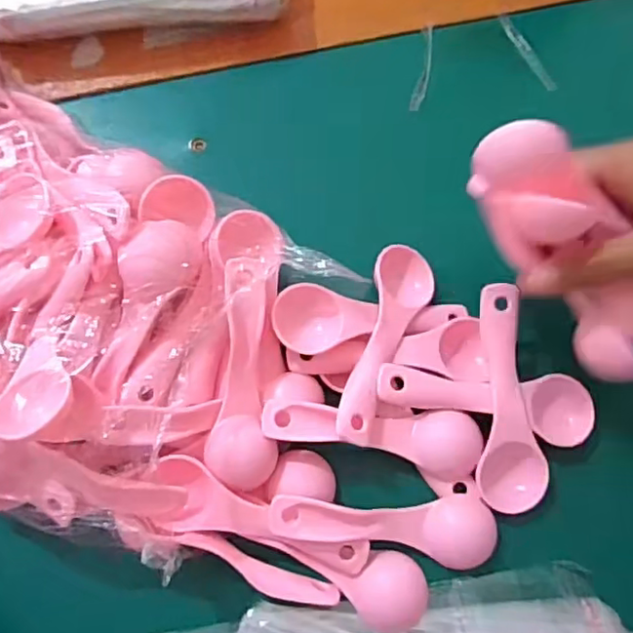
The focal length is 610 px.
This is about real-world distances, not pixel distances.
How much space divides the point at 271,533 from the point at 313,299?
11.7 cm

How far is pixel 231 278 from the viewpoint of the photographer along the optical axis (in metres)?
0.294

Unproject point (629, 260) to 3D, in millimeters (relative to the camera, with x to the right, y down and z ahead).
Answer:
(130, -23, 257)

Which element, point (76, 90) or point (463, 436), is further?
point (76, 90)

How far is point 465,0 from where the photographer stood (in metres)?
0.398

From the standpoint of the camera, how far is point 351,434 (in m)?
0.293

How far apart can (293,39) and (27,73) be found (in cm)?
17.1

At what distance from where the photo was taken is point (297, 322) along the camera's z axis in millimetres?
310

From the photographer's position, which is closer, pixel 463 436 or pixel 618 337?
pixel 618 337

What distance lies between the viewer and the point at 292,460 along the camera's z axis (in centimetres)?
30.9

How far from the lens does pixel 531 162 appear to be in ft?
0.865

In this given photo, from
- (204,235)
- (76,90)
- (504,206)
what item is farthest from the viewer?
(76,90)

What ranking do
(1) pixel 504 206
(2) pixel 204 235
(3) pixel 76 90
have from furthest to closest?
(3) pixel 76 90 > (2) pixel 204 235 > (1) pixel 504 206

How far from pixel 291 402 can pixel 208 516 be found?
0.068 meters

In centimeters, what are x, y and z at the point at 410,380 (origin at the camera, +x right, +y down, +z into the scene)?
(4.8, 3.3, 31.2)

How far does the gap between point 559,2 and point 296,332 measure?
0.920ft

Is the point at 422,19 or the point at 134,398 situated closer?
the point at 134,398

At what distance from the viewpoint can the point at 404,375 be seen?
1.017 feet

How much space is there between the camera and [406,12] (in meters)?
0.401

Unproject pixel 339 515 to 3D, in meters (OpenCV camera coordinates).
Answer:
(0.011, 0.097, 0.295)

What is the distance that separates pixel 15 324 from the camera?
28.5 centimetres

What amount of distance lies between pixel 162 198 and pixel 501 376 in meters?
0.191

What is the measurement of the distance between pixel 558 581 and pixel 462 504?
0.194 ft
